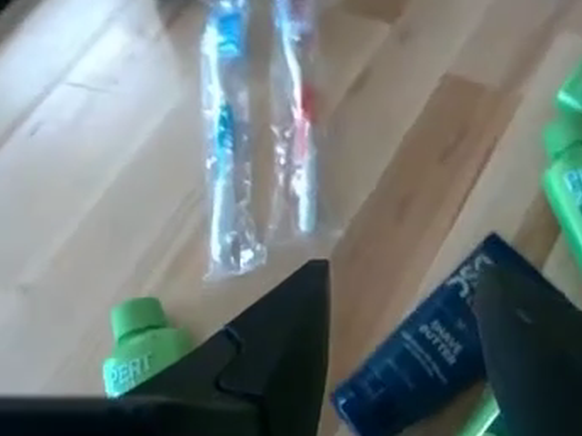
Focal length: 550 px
Query: Compared with point <543, 252>, is point <469, 65> closer to the camera?
A. Yes
B. No
Result: B
Query: Quick one: depth of point <269, 271>?
A. 2.9 inches
B. 10.4 inches
C. 5.5 inches
Result: B
Query: For this image, determine the depth of point <163, 293>.
A. 3.0 inches
B. 1.6 inches
C. 10.9 inches
D. 5.8 inches
Result: C
Query: Distance of point <31, 31> from the lens?
A. 15.5 inches
B. 7.1 inches
Result: A
